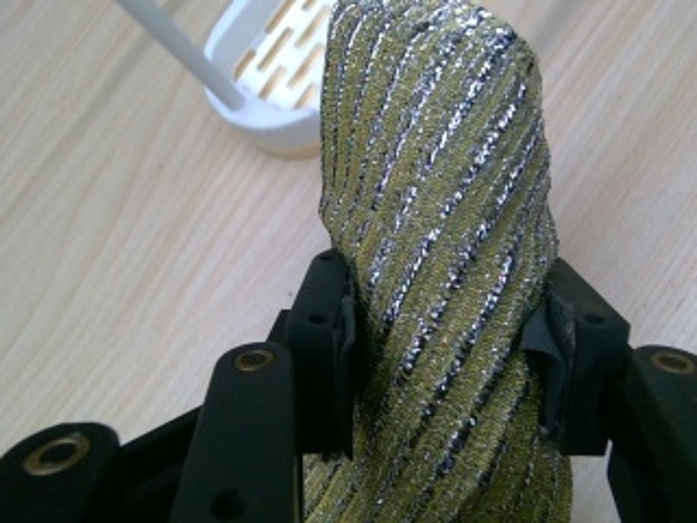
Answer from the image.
Point to a glittery green-and-silver scouring sponge, then give the depth in cm.
(438, 205), 8 centimetres
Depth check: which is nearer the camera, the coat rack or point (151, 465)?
not found
